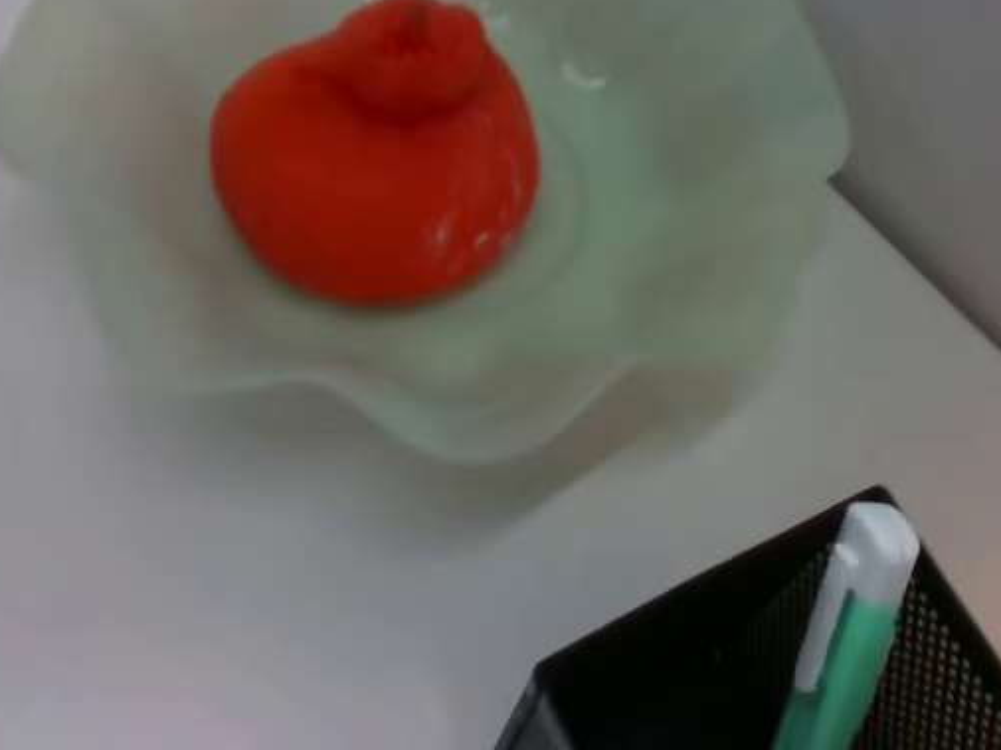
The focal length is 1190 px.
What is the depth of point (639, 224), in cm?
36.5
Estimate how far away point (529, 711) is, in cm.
19.0
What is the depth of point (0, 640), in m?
0.28
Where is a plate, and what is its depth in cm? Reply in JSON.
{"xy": [764, 119], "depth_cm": 35.0}
